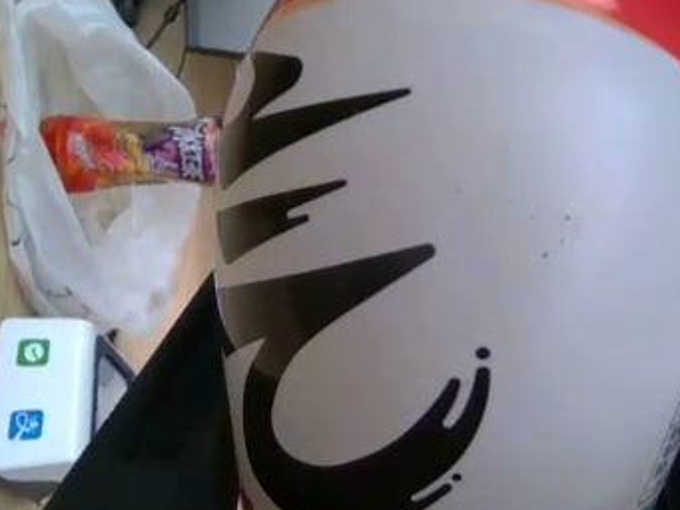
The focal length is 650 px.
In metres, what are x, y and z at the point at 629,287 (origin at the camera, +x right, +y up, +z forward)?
(0.030, -0.003, 0.065)

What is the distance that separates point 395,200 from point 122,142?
1.721 feet

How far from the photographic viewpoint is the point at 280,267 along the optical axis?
7.5cm

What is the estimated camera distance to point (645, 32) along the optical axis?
6.6 centimetres

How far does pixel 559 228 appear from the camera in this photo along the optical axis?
0.06 m

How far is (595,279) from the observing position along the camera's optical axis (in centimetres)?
6.4

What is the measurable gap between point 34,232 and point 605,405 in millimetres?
452

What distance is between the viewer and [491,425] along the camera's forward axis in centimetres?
6.8

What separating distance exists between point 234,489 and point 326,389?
3.0cm

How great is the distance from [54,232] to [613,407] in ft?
1.51

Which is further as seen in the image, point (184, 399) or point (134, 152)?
point (134, 152)

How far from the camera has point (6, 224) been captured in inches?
17.60

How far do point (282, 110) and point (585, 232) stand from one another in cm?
3.6

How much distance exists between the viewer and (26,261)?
1.499 ft

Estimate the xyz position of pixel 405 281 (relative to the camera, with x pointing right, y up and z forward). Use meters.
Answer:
(0.007, -0.003, 0.067)

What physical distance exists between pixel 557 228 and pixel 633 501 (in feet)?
0.12

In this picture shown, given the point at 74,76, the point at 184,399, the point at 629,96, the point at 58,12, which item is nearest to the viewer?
the point at 629,96

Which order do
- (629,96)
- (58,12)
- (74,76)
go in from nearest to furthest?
1. (629,96)
2. (58,12)
3. (74,76)

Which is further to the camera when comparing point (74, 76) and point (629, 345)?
point (74, 76)

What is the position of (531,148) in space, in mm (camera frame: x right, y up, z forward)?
(19, 11, 64)

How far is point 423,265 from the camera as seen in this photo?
67 mm

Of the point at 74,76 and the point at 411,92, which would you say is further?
the point at 74,76

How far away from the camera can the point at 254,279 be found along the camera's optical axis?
7.8 cm
